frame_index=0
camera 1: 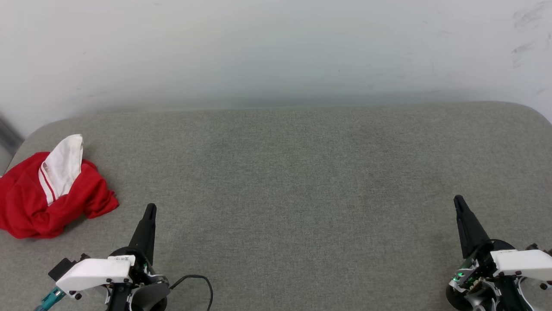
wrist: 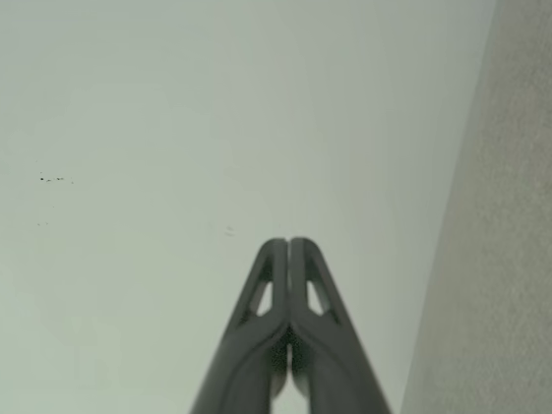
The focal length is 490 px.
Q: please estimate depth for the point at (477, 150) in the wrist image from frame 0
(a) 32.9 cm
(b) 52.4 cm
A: a
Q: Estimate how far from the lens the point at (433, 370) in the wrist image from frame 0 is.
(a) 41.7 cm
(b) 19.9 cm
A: a
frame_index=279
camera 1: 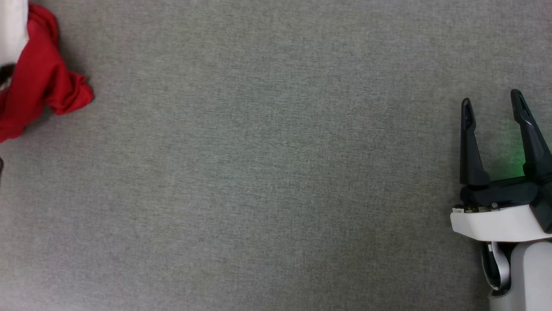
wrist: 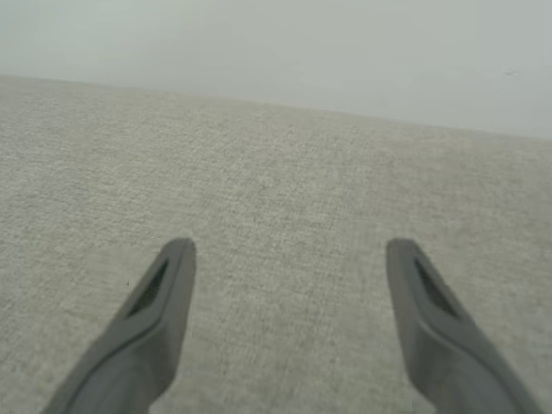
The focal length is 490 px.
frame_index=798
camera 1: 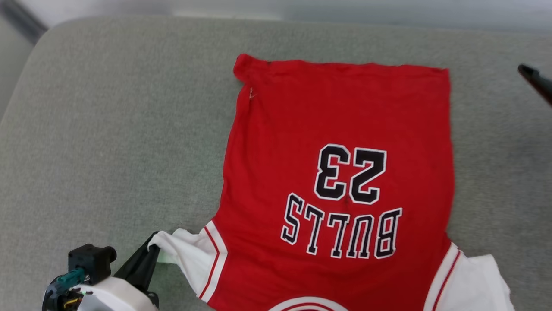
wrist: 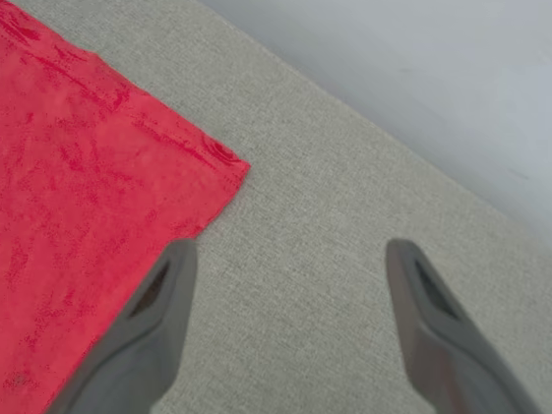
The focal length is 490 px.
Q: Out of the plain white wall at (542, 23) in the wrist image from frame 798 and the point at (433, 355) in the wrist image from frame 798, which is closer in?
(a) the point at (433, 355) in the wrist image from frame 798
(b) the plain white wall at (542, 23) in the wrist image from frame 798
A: a
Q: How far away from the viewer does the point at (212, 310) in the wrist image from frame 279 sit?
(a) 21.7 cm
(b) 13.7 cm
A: b
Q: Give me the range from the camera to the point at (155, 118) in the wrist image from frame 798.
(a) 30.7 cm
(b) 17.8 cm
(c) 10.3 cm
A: a
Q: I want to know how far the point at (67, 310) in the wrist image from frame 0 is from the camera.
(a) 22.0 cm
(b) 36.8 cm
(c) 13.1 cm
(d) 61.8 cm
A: d
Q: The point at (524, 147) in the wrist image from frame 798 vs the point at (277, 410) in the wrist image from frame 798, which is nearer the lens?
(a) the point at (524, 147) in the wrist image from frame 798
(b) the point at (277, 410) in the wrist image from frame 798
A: b
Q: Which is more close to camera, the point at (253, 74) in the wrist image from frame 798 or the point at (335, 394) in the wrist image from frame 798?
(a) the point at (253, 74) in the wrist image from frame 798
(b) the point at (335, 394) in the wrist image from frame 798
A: b
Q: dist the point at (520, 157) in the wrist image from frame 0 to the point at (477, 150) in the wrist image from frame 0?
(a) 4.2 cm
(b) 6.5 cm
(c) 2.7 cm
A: b
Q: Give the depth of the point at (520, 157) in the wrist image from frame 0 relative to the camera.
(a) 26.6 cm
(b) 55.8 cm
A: a
